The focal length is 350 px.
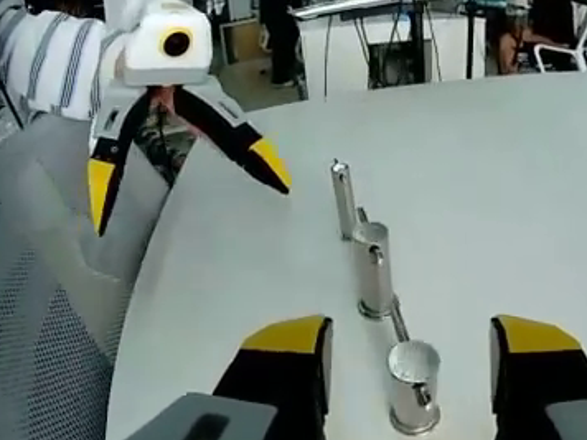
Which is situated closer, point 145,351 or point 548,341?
point 548,341

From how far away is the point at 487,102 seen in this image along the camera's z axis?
1.559ft

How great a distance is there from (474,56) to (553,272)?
2119mm

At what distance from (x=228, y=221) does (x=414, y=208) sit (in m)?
0.177

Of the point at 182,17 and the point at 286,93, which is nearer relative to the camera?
the point at 182,17

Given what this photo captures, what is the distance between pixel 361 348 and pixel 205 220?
212 millimetres

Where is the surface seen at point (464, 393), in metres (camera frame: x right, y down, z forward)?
(0.083, 0.097, 0.156)

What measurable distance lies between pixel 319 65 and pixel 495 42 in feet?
4.010

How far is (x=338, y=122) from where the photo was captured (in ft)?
1.626

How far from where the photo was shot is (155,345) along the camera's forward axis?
0.753 ft

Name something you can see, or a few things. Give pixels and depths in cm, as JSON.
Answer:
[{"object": "end pin", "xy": [414, 386], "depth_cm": 12.4}]

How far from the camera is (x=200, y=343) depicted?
226mm

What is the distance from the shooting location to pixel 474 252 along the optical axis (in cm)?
23.5

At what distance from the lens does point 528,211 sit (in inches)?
9.96

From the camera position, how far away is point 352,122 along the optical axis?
488 mm

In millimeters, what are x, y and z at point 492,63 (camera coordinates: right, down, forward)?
(1347, -1088, 1963)

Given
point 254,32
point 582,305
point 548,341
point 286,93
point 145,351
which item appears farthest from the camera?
point 254,32

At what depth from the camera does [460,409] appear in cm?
14.9
